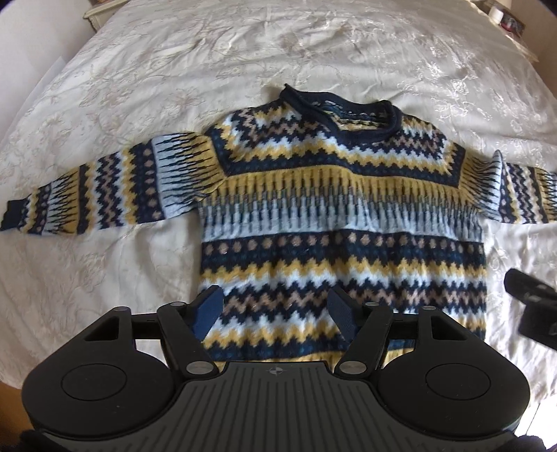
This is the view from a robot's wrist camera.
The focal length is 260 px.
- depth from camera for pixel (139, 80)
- ~0.400 metres
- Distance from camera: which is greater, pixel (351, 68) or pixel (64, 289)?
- pixel (351, 68)
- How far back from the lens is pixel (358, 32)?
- ~0.455 metres
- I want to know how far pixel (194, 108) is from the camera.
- ~0.365 metres
